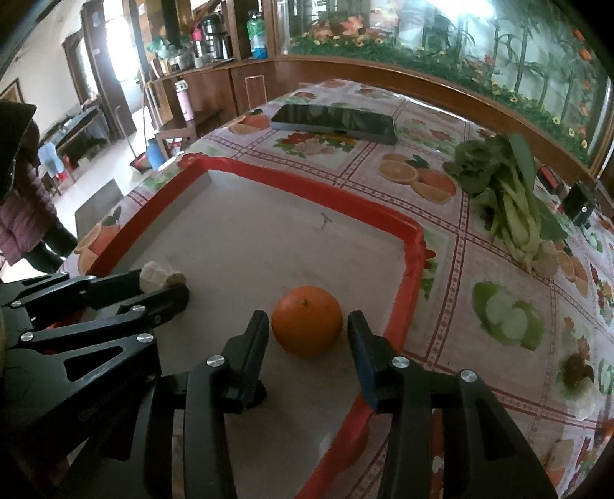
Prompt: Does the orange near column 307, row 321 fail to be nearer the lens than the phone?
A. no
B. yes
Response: A. no

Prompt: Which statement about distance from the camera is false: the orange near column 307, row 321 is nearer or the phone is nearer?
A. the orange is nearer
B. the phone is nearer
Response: B. the phone is nearer

